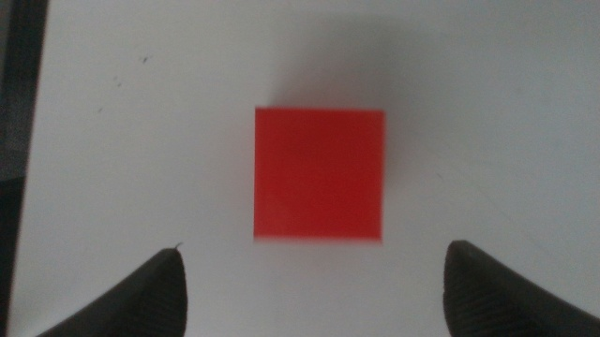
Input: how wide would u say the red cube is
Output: 4.8 cm
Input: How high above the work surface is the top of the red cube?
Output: 5.3 cm
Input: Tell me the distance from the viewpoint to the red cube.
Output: 15.9 cm
